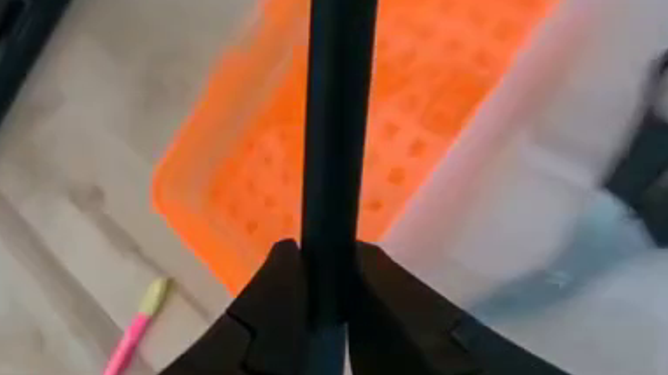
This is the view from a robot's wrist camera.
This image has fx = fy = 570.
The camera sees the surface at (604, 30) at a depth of 10.2 in.
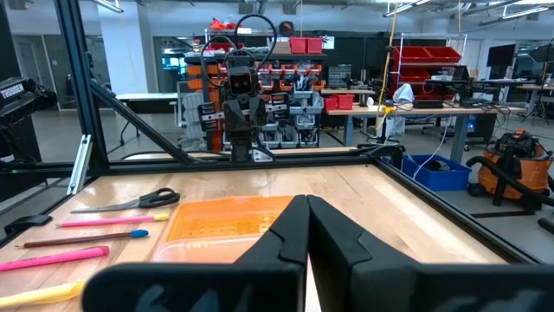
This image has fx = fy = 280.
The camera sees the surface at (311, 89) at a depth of 89.2 in.
